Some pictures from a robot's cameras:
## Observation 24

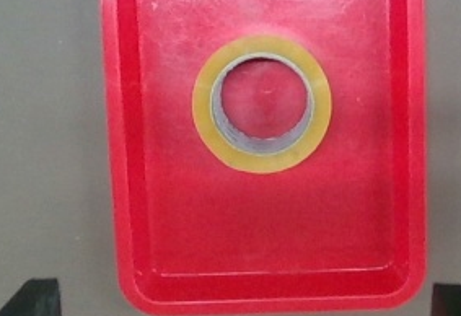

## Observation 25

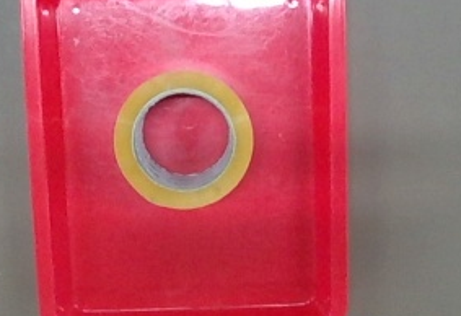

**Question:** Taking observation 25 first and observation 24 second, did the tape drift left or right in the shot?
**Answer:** right

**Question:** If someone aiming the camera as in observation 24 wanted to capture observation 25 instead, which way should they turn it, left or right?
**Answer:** right

